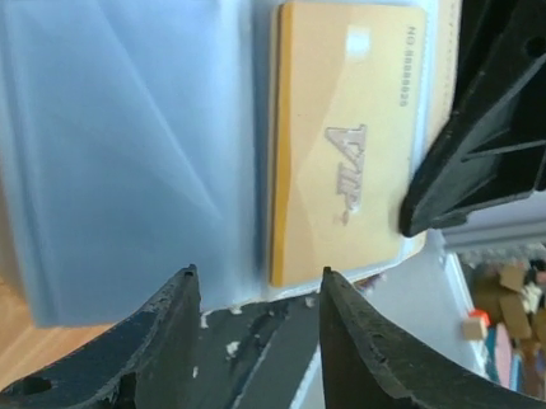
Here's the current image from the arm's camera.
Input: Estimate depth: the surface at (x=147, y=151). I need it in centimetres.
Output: 14.9 centimetres
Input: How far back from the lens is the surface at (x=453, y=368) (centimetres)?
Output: 8.4 centimetres
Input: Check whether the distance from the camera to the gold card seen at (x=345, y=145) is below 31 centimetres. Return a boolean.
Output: true
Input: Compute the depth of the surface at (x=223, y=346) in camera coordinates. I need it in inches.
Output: 14.7 inches
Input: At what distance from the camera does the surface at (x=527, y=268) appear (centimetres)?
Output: 489.3 centimetres
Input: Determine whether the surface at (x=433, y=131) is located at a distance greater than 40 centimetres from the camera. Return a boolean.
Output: false
